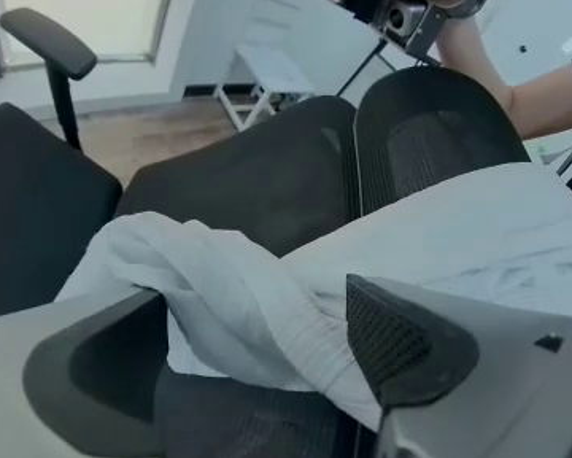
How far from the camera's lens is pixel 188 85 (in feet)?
3.803

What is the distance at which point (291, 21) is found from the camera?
43.26 inches

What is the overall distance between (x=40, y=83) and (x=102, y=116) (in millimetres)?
378

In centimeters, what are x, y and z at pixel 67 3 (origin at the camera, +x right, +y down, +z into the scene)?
(-99.0, -95.9, 49.9)

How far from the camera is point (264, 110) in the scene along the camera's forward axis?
1.498 meters

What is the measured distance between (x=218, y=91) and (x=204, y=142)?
41.5cm

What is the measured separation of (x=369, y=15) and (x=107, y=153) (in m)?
1.172

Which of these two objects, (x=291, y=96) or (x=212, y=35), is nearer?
(x=212, y=35)

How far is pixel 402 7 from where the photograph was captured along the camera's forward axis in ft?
0.441

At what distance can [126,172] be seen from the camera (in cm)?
92.1

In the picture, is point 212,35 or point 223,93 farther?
point 223,93

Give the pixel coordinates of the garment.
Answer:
(453, 231)

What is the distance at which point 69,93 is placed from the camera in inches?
13.04

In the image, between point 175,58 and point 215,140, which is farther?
point 215,140

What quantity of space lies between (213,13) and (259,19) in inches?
11.85

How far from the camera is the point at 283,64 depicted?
3.915ft

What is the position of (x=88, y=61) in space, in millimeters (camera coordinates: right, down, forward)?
(-357, -284, 273)

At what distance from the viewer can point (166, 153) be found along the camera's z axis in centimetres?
106.7
